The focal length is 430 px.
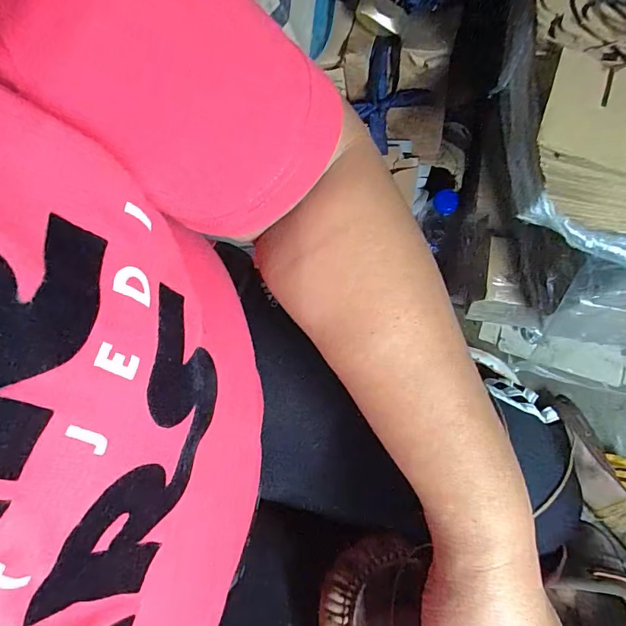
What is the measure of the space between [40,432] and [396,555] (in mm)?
250

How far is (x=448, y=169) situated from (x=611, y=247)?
287 mm

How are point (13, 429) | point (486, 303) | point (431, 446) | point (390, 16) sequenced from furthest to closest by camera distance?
point (486, 303), point (390, 16), point (431, 446), point (13, 429)

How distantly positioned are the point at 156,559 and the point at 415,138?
0.521 metres

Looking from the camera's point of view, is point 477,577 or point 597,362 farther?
point 597,362

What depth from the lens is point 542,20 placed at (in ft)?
1.062

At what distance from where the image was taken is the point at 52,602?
0.133 meters

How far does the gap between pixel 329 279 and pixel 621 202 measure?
0.805 ft

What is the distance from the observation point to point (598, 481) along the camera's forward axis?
24.48 inches

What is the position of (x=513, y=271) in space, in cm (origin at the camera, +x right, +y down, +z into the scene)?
(24.8, -5.1, 53.6)

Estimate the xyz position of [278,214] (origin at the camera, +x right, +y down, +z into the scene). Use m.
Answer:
(-0.016, -0.046, 0.201)

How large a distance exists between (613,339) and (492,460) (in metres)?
0.403

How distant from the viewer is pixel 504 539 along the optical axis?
0.608 feet

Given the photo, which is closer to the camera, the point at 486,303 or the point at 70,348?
the point at 70,348

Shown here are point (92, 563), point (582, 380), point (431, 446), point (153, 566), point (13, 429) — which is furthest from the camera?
point (582, 380)

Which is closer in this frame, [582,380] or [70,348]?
[70,348]

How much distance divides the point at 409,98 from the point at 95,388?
45.7 centimetres

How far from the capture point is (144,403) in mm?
137

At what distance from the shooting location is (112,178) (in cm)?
13.2

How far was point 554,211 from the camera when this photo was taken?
323mm

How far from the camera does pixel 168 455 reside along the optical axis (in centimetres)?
15.3

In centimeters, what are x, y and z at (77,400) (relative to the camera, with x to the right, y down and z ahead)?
(-6.5, 2.4, 12.0)

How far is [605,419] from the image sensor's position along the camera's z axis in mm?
680
